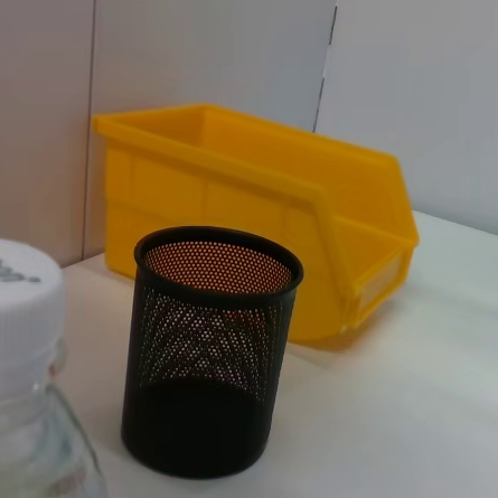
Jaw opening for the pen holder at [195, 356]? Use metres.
0.074 meters.
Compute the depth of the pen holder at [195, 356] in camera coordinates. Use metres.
0.314 meters.
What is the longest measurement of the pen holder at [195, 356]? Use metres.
0.128 meters.
